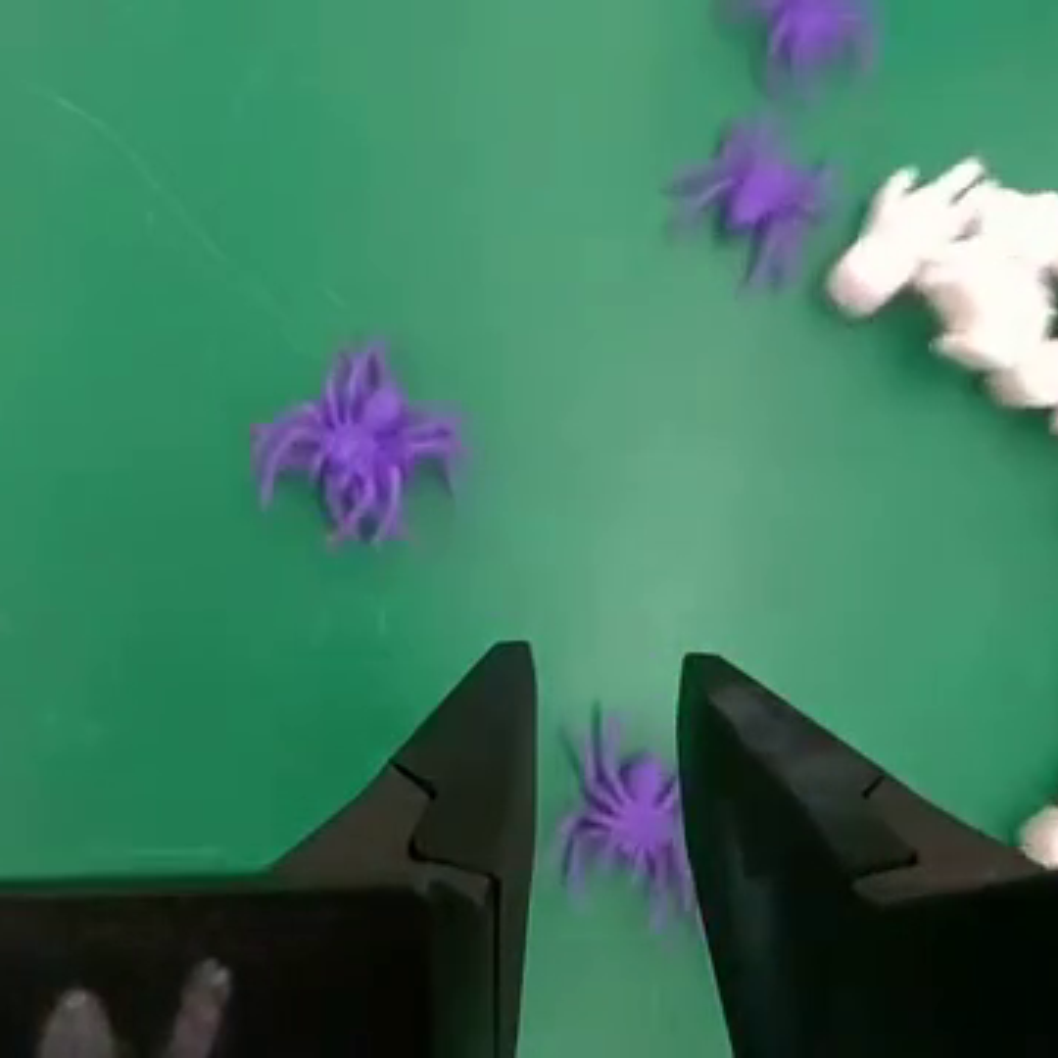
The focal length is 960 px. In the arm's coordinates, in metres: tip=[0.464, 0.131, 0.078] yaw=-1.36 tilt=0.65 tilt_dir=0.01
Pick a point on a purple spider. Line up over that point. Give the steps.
Purple spider: at (618, 815)
Spot straight below the gripper: (532, 725)
Gap right in the picture ~ 0.013 m
Gap up in the picture ~ -0.014 m
Picture right, in the arm's axes = (cos(yaw), sin(yaw)) = (cos(-1.36), sin(-1.36)) = (0.209, -0.978)
Picture up, in the arm's axes = (-sin(yaw), cos(yaw)) = (0.978, 0.209)
Move = gap right * picture right + gap up * picture up = 0.013 * (0.209, -0.978) + (-0.014) * (0.978, 0.209) = (-0.011, -0.016) m
New position = tip + move = (0.464, 0.131) + (-0.011, -0.016) = (0.453, 0.115) m
Length of the move = sqrt((-0.011)**2 + (-0.016)**2) = 0.019 m
Lined up before moving (within 0.02 m)? 0.019 < 0.02, so yes
